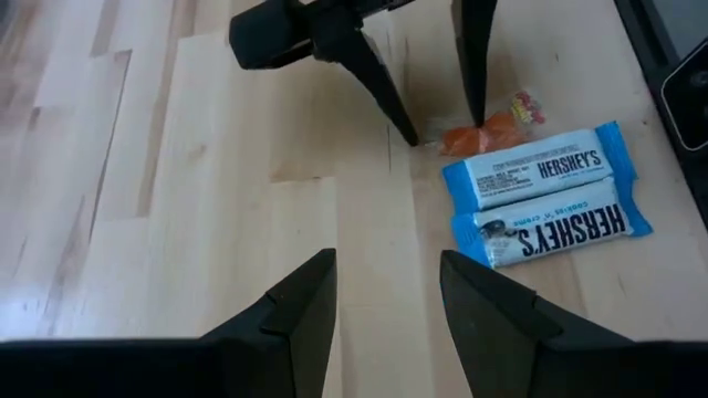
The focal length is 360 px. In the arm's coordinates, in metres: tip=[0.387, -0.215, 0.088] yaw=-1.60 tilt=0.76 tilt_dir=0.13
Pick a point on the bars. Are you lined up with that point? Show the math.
Bars: pixel (541, 199)
Spot straight below the gripper: (402, 302)
Error right in the image ≈ 0.075 m
Error up in the image ≈ 0.048 m
Image right, in the arm's axes = (cos(yaw), sin(yaw)) = (cos(-1.60), sin(-1.60)) = (-0.029, -1.000)
Image up, in the arm's axes = (-sin(yaw), cos(yaw)) = (1.000, -0.029)
Move = error right × image right + error up × image up = 0.075 × (-0.029, -1.000) + 0.048 × (1.000, -0.029) = (0.046, -0.076) m
Goal = tip + move = (0.387, -0.215) + (0.046, -0.076) = (0.433, -0.291) m
Length of the move = √(0.046² + (-0.076)²) = 0.089 m
Lined up (within 0.02 m)? 0.089 ≥ 0.02, so no
